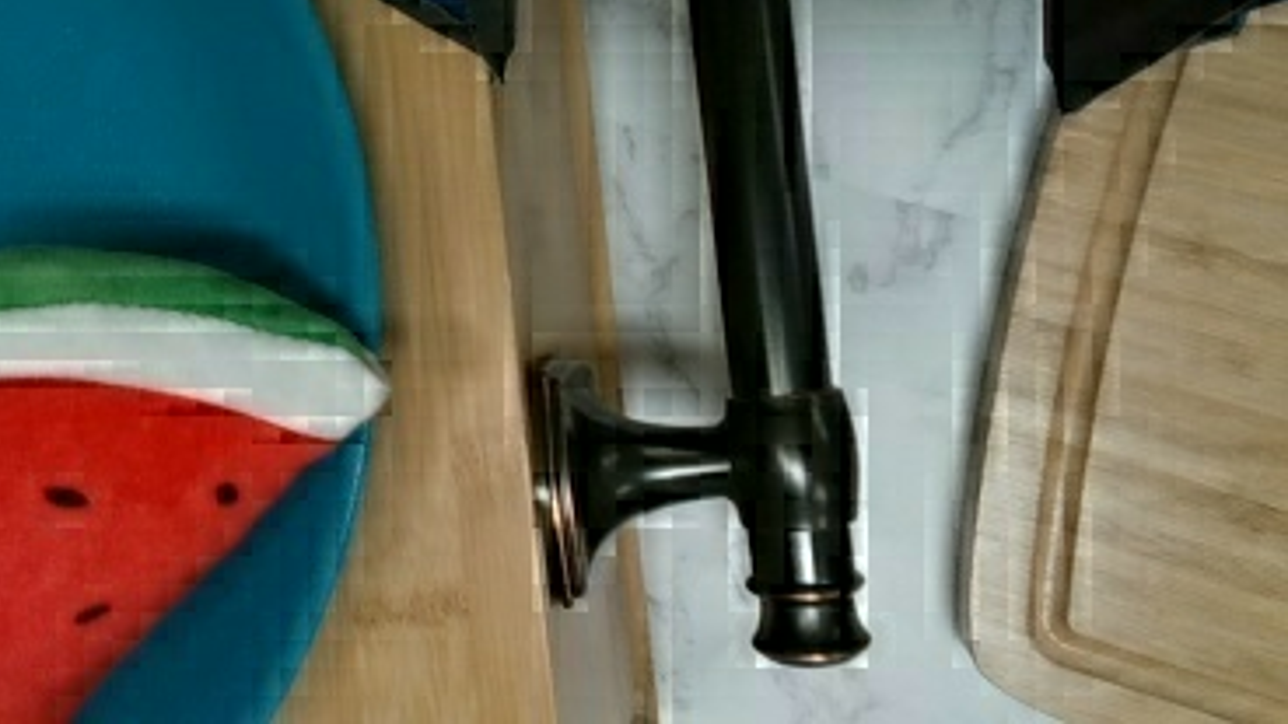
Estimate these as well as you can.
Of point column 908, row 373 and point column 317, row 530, point column 317, row 530 is higher.
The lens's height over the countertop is 31.9 cm.
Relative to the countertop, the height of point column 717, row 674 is 0.0 cm.
